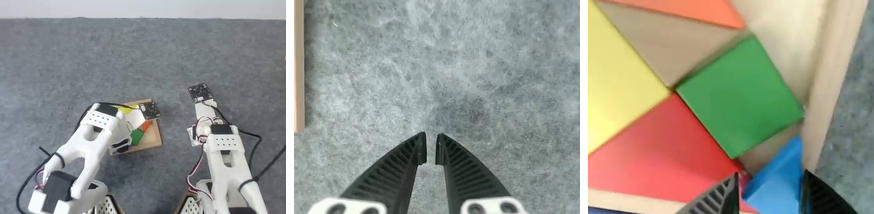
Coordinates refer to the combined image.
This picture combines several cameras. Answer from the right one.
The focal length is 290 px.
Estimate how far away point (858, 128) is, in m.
0.130
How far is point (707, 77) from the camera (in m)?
0.109
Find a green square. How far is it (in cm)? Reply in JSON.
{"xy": [739, 95], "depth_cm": 11.3}
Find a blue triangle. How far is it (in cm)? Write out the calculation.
Pixel: (782, 191)
Endpoints: (745, 185), (801, 187)
Size in the image = sqrt((801 - 745)**2 + (187 - 185)**2) = 56 px
Actual size ~ 2.5 cm
Distance = focal length * actual size / size in the image = 290 * 2.5 / 56 = 12.9 cm
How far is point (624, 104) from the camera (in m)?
0.113
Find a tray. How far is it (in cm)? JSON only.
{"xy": [834, 82], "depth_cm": 11.6}
